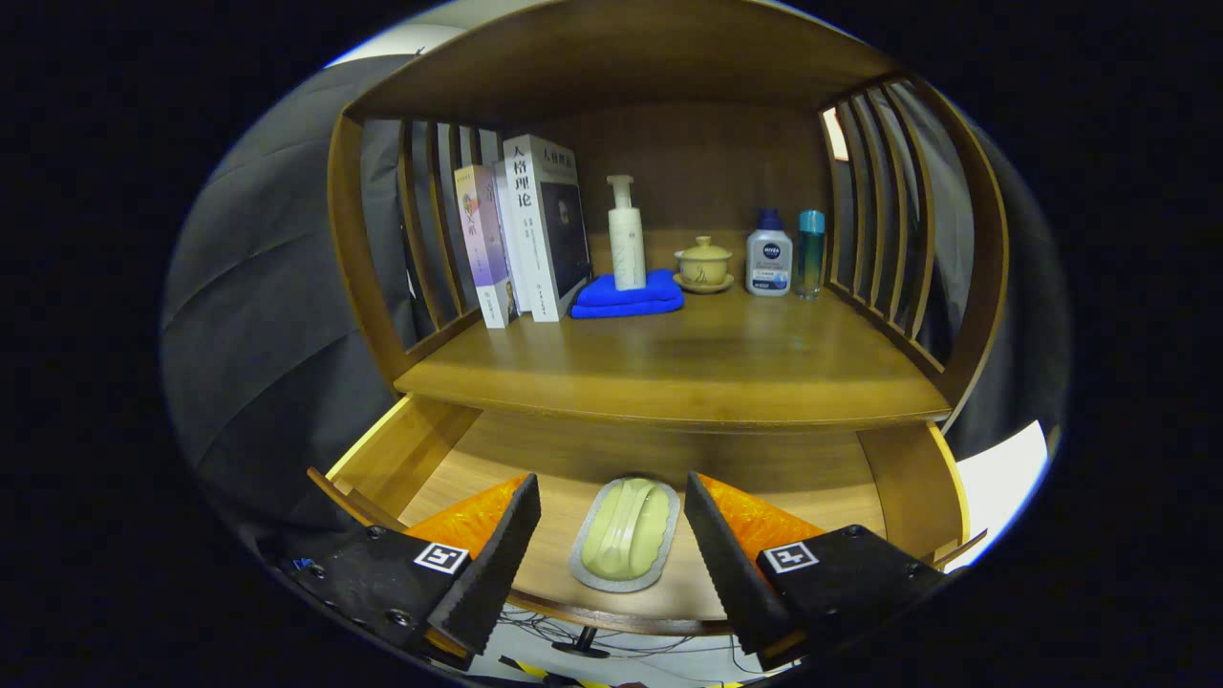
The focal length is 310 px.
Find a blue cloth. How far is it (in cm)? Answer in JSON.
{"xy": [600, 302], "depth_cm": 36.9}
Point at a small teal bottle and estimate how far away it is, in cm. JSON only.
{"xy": [808, 270], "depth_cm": 36.2}
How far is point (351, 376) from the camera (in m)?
0.598
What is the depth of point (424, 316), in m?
0.792
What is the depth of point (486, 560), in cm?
6.7
